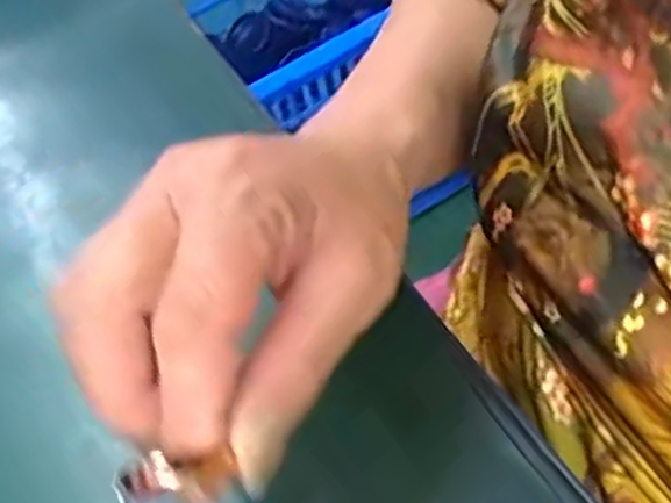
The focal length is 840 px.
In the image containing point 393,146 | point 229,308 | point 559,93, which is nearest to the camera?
point 229,308

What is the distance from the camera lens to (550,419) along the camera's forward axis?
0.320 m

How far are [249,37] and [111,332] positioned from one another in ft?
3.817

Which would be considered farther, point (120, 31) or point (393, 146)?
point (120, 31)

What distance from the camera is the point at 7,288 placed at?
1.127ft

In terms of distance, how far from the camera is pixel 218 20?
1.264 meters

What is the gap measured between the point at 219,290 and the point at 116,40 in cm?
24.4

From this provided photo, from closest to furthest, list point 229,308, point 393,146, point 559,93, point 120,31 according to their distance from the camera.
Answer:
point 229,308, point 559,93, point 393,146, point 120,31

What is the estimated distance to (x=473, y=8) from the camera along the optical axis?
373 millimetres

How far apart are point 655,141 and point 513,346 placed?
135 mm

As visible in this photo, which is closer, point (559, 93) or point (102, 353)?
point (102, 353)

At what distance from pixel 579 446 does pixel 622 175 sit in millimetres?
122

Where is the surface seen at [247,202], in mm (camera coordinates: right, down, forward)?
(-22, -12, 208)

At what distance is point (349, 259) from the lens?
0.726 feet

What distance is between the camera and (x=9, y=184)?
365mm

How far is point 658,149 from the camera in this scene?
8.91 inches

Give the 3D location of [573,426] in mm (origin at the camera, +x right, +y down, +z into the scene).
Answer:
(87, 64, 313)

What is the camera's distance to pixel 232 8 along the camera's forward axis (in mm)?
1270

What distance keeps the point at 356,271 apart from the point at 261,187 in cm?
3.4

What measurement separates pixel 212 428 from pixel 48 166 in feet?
0.676

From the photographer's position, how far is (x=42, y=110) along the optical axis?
0.381 meters

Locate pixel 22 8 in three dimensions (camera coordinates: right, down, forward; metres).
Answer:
(-0.157, -0.122, 0.419)

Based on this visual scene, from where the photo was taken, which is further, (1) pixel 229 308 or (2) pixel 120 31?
(2) pixel 120 31
